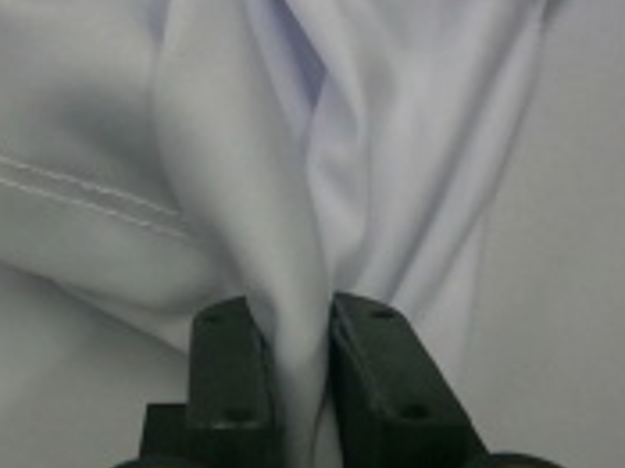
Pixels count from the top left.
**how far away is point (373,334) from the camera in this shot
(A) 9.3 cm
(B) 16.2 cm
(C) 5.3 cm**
(A) 9.3 cm

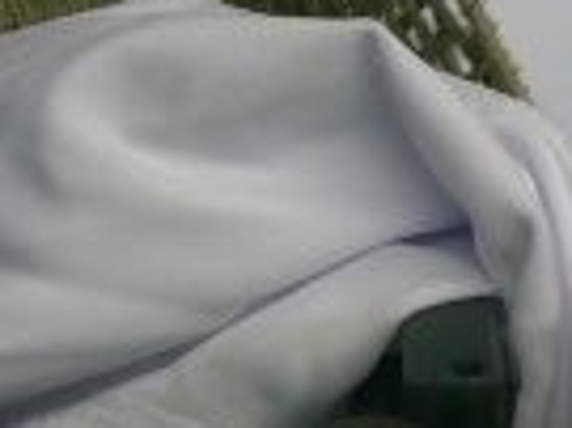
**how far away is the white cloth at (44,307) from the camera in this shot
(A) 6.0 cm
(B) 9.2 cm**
(B) 9.2 cm

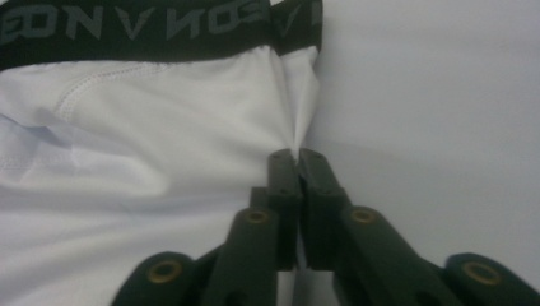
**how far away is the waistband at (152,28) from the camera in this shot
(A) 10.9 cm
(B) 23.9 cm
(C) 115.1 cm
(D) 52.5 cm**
(A) 10.9 cm

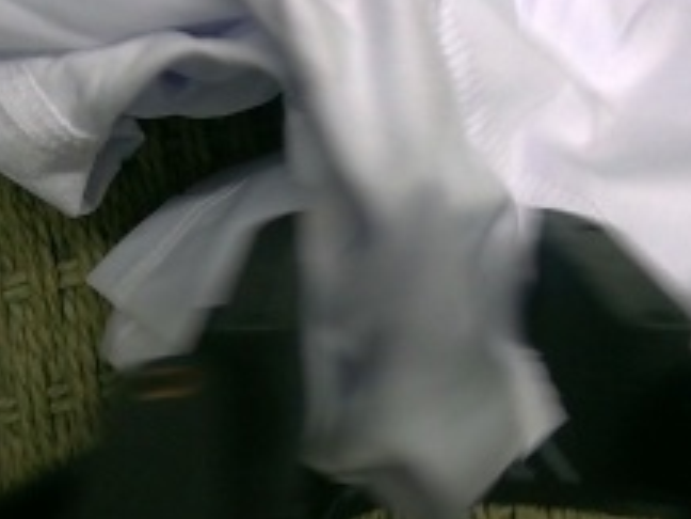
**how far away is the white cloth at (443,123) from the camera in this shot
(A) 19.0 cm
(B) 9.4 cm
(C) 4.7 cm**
(B) 9.4 cm

